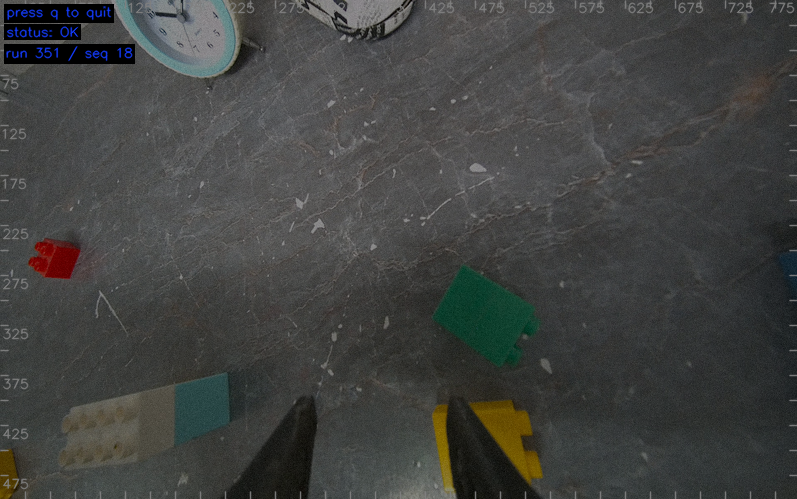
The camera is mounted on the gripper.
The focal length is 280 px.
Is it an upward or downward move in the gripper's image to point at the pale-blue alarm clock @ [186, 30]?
up
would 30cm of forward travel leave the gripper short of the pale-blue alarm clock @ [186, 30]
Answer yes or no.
no
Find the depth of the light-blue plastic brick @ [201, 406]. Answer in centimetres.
18.2cm
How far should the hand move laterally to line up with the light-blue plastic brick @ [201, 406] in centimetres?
12.0cm left
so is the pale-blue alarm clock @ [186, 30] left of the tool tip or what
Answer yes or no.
yes
